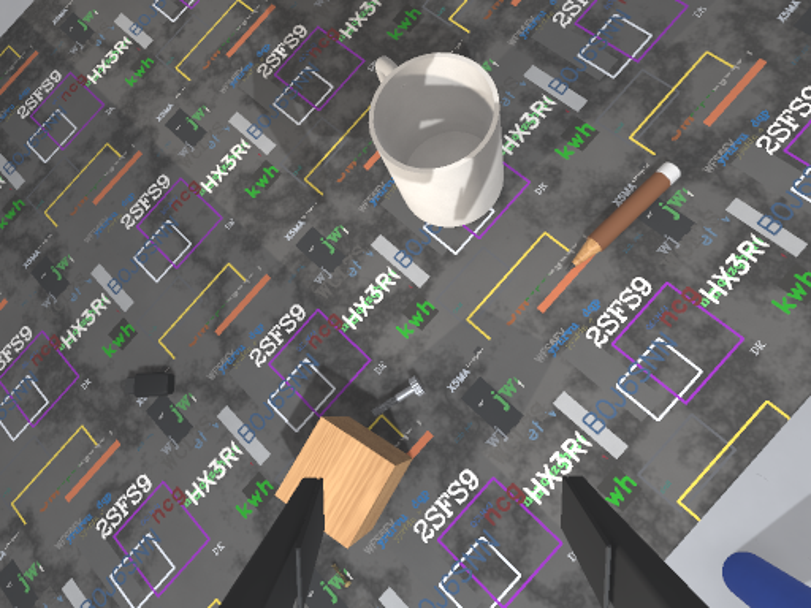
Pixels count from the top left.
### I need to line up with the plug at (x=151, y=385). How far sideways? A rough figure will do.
left: 209mm

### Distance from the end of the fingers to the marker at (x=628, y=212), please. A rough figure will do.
about 282mm

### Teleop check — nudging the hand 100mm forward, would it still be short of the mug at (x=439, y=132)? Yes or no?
yes

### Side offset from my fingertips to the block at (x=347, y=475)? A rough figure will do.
left: 46mm

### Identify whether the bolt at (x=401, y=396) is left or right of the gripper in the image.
left

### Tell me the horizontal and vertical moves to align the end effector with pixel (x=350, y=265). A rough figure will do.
left: 53mm and up: 47mm

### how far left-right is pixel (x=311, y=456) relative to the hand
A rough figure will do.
left: 70mm

